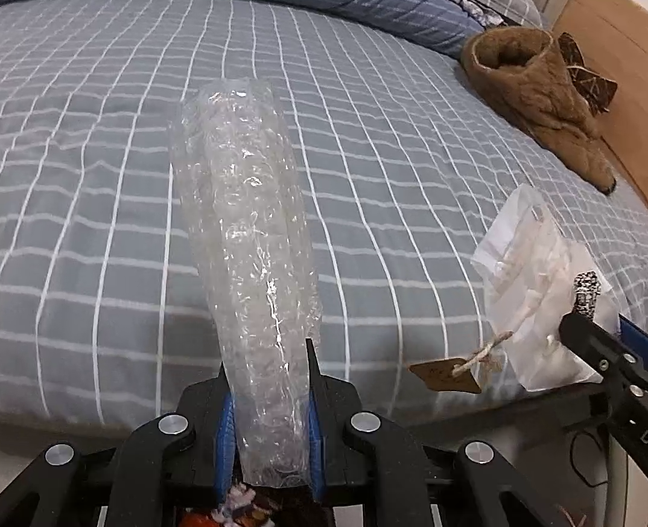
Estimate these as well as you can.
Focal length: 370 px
Query: What's the distance between the spot at pixel x=250, y=261 and the spot at pixel x=154, y=133?
Options: 6.4 inches | 26.6 inches | 13.1 inches
Result: 13.1 inches
Query: Estimate the distance between the camera and the spot at pixel x=228, y=127.
Options: 7.0 inches | 4.3 inches | 1.6 inches | 2.7 inches
Result: 4.3 inches
Query: Tell me how far into the scene the spot at pixel x=95, y=165 sits, measured from the camera.
Options: 89.7 inches | 45.8 inches | 23.3 inches | 11.9 inches
Result: 11.9 inches
